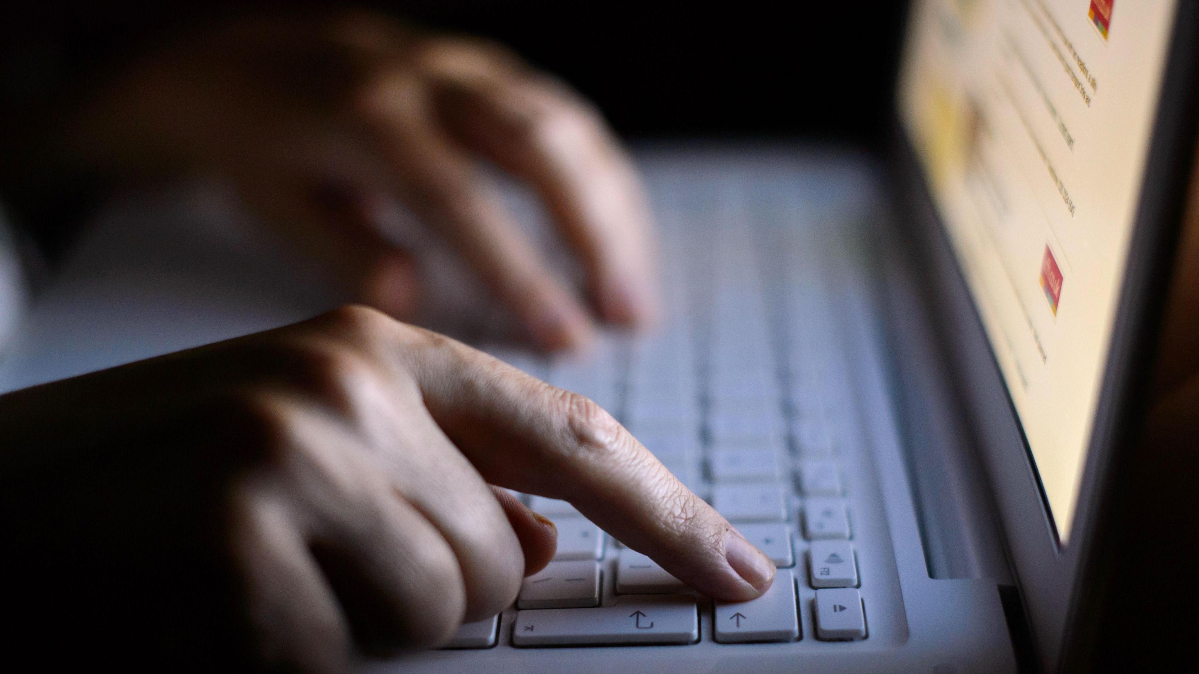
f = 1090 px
Q: What length does the keyboard key at (x=613, y=624) have?
A: 3.7cm
Q: How far off is the white laptop keyboard at (x=715, y=440) from whoever took this picture?
A: 27.5cm
